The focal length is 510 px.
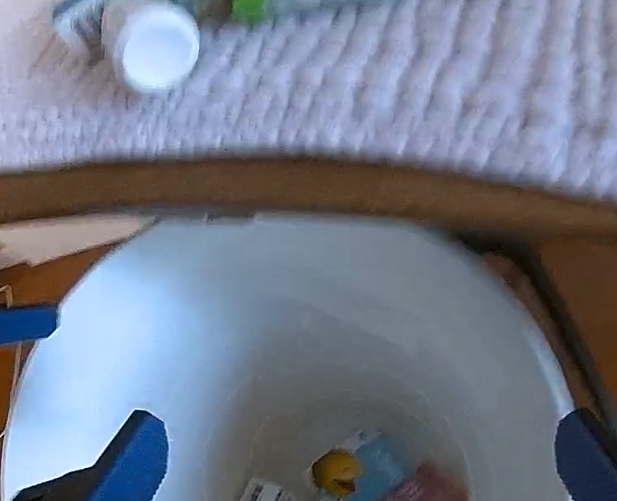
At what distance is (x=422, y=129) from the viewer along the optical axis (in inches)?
5.54

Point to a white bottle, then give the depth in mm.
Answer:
(155, 45), 168 mm

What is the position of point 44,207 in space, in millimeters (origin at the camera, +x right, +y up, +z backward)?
(-107, 18, -186)

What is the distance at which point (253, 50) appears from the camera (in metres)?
0.180

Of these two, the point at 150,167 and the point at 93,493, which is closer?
the point at 93,493

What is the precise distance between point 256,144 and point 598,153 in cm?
10.1

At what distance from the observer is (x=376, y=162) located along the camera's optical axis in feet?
0.468

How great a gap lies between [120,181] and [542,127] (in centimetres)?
14.1

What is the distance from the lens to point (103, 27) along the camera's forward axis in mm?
179

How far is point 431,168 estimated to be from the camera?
136mm

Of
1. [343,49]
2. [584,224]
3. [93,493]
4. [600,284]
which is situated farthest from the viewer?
[600,284]

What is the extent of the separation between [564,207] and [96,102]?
185mm

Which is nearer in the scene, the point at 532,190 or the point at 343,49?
the point at 532,190

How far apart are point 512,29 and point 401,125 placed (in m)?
0.057

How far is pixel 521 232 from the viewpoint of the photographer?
0.405ft

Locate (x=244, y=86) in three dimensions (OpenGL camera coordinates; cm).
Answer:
(-2.3, 5.7, -17.1)

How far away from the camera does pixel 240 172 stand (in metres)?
0.158

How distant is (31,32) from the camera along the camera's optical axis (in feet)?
0.912
